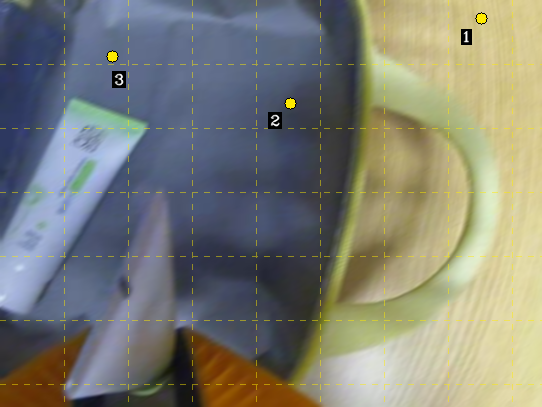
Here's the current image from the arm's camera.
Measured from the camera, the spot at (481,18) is 27 centimeters away.
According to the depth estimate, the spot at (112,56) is 27 centimeters from the camera.
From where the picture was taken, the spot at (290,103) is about 26 centimeters away.
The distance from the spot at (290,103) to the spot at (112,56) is 13 centimeters.
